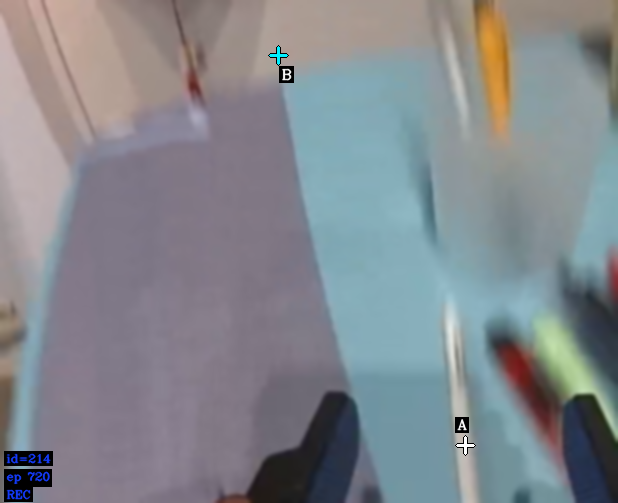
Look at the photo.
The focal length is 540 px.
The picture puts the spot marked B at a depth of 61.7 centimetres.
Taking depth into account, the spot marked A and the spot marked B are 53.0 centimetres apart.
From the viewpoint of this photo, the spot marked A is 19.7 centimetres away.
